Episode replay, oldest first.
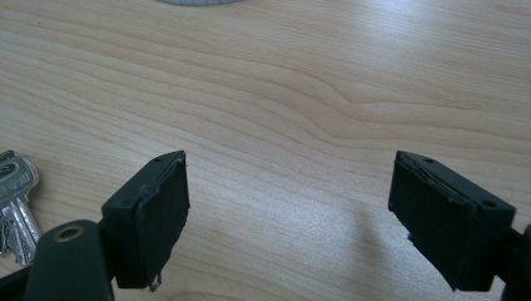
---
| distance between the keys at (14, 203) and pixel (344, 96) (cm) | 16.9 |
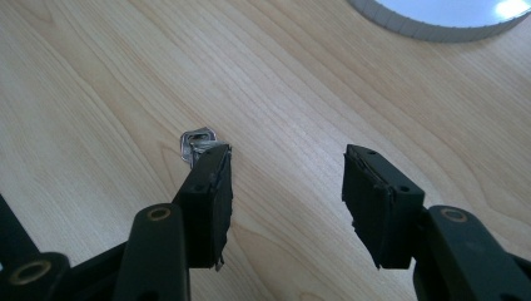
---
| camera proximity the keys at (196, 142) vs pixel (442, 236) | pixel (442, 236) |
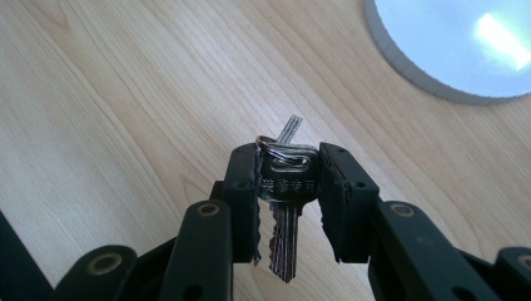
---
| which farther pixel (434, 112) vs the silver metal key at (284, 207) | pixel (434, 112) |
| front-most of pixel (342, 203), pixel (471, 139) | pixel (342, 203) |
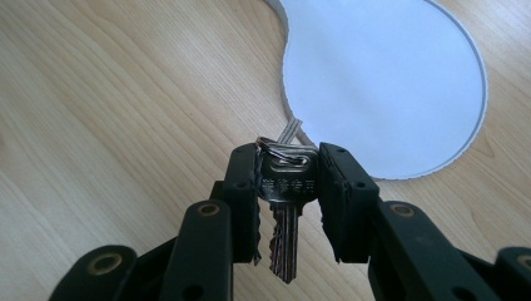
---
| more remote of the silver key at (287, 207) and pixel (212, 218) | silver key at (287, 207) |
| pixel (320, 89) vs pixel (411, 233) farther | pixel (320, 89) |
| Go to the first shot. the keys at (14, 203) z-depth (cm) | 12.2 |
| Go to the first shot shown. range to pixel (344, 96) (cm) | 15.1 |
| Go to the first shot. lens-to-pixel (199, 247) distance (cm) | 11.6 |
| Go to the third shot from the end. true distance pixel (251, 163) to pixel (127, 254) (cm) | 12.5 |
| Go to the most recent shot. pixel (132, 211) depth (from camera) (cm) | 20.6 |
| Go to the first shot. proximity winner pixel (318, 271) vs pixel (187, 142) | pixel (318, 271) |
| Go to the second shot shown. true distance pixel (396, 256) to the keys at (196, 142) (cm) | 13.6 |
